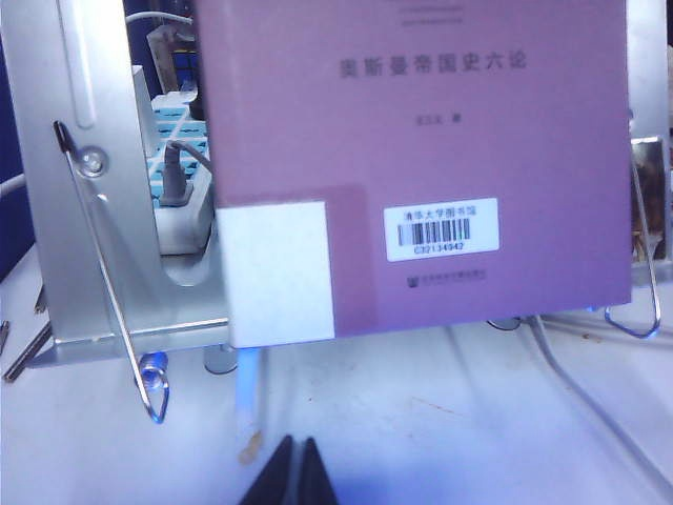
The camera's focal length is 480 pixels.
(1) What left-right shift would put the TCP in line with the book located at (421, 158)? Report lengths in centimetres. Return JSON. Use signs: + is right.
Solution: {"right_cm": 3.2}
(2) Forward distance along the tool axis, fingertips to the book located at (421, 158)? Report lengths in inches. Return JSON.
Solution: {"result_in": 3.2}
